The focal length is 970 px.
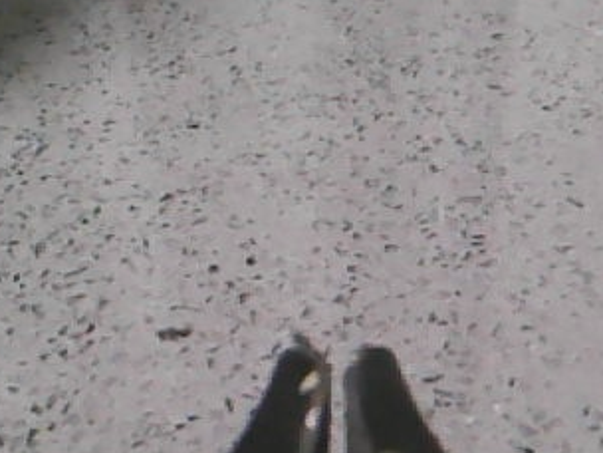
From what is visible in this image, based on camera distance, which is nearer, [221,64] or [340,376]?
[340,376]

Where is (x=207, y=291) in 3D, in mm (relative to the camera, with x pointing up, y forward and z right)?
(-12, 188, -18)

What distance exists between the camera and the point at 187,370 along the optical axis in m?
0.17

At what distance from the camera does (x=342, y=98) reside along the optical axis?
23.6 centimetres

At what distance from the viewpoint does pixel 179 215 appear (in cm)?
20.6

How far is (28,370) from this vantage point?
0.17 m

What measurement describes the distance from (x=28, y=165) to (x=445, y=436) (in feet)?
0.37

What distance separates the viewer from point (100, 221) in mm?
205

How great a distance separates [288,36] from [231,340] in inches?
4.24

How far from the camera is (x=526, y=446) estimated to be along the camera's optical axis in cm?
15.9

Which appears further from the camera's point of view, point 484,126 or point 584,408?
point 484,126

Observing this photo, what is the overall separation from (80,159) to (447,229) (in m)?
0.09

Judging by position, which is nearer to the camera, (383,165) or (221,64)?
(383,165)

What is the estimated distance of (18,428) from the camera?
0.545 feet

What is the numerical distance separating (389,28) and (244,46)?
4.0 cm

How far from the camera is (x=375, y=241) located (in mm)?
197

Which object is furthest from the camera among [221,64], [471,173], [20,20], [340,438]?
[20,20]

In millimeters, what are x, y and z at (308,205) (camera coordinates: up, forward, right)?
(4, 206, 1)

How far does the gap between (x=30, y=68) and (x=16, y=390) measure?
10.7 cm

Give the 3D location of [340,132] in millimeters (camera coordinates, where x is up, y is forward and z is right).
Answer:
(22, 225, 9)

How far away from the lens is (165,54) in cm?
25.4

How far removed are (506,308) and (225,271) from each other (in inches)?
2.15

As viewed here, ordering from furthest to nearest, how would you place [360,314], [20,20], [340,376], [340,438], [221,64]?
[20,20], [221,64], [360,314], [340,438], [340,376]
